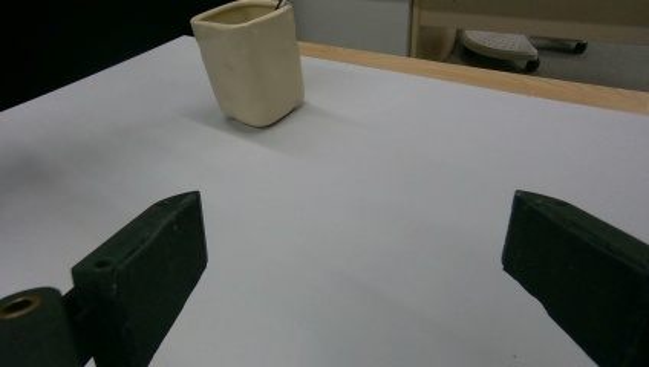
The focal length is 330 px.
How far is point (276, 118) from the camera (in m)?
0.35
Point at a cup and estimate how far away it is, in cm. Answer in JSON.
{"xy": [244, 31], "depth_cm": 28.6}
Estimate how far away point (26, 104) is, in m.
0.47
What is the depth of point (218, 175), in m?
0.31
